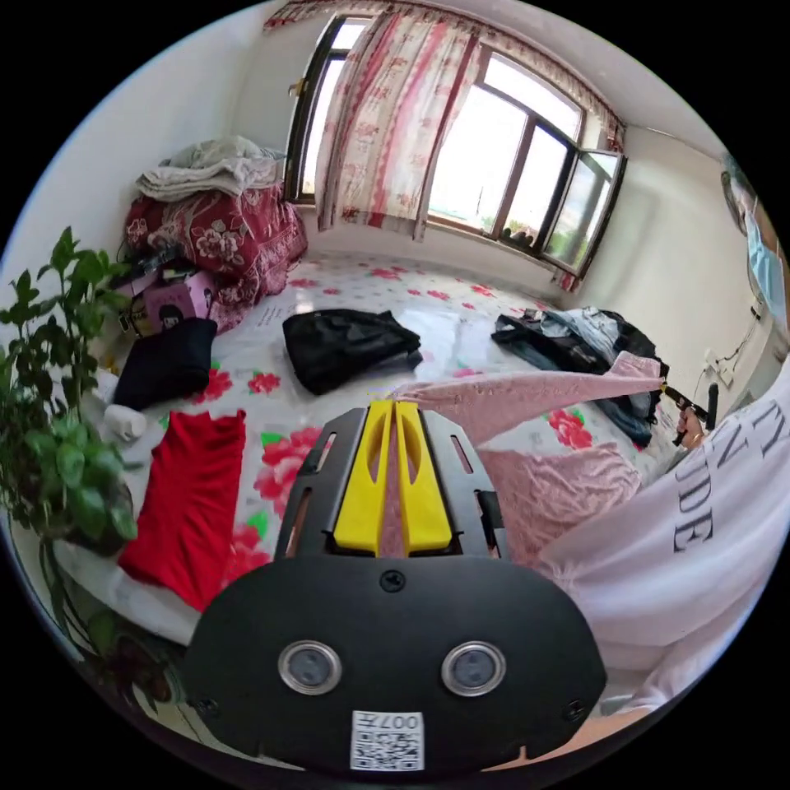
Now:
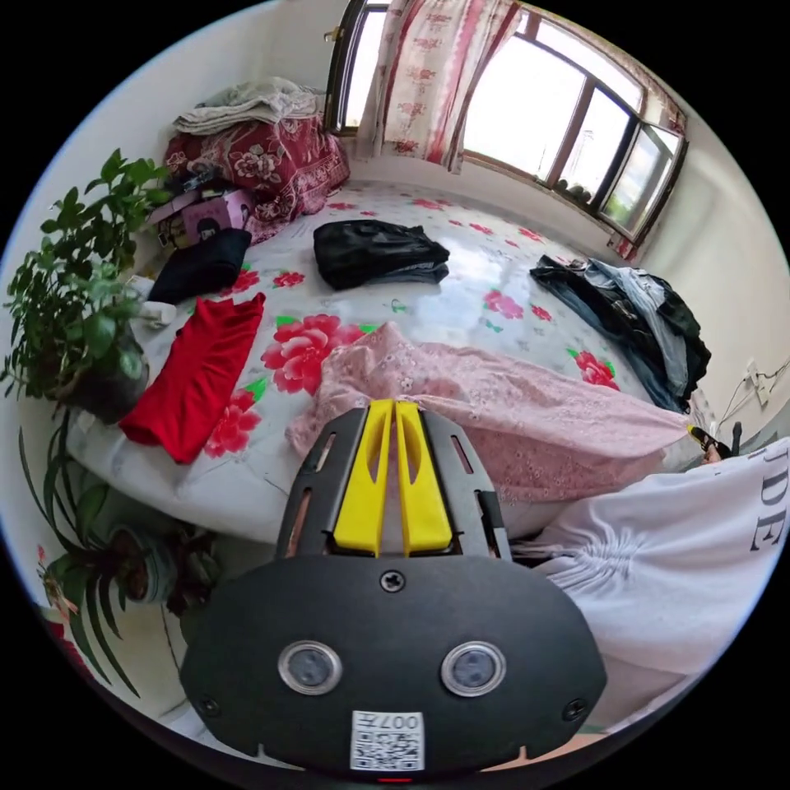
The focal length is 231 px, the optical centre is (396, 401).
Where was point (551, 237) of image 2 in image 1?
[500, 287]
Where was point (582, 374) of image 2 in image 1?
[556, 435]
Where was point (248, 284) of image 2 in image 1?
[222, 389]
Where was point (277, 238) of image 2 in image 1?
[243, 326]
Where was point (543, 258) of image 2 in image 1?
[500, 318]
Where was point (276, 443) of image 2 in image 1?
hidden
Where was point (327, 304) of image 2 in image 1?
[310, 415]
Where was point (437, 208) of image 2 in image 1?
[394, 277]
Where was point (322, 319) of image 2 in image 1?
[310, 434]
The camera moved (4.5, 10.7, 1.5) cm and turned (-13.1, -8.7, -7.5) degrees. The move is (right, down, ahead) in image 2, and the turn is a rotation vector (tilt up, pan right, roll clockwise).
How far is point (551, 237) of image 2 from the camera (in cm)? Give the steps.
In image 1: (500, 287)
Lens distortion: too large to triangulate
Depth by eye ≈ 132.8 cm
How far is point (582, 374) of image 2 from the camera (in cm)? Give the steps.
In image 1: (556, 435)
Lens distortion: too large to triangulate
Depth by eye ≈ 48.8 cm
